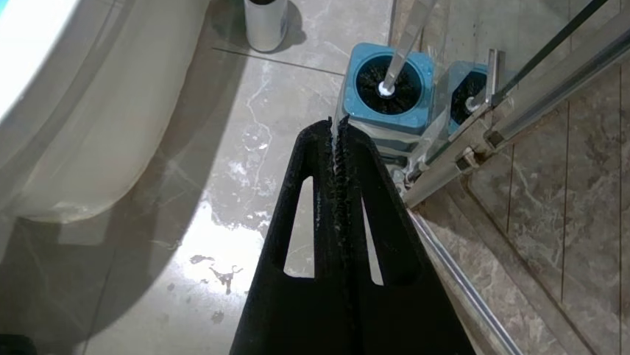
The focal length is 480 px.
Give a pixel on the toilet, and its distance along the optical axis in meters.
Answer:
(141, 82), 0.604 meters

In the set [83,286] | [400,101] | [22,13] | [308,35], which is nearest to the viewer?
[22,13]

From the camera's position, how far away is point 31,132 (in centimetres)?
32.2

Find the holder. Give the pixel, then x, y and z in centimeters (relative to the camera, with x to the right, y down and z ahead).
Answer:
(388, 91), at (8.6, -10.2, 56.3)

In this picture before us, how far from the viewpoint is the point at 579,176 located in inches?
28.98

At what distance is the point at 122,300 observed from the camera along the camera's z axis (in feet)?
2.09

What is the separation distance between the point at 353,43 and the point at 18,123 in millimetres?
570

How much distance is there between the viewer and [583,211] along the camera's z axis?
717 millimetres

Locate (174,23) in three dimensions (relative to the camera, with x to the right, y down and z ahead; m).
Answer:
(-0.195, -0.213, 0.633)

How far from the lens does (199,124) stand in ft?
2.33

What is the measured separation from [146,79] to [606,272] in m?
0.70

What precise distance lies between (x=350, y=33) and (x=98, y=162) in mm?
442

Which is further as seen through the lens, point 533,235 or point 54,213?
point 533,235

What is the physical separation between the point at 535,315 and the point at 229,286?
41.0cm

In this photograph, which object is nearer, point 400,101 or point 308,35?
point 400,101

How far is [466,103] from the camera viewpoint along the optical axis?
1.416ft

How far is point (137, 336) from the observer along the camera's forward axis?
0.63 m

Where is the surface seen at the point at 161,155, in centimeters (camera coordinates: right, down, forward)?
(-22.8, -3.4, 68.9)

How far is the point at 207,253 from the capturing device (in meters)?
0.66
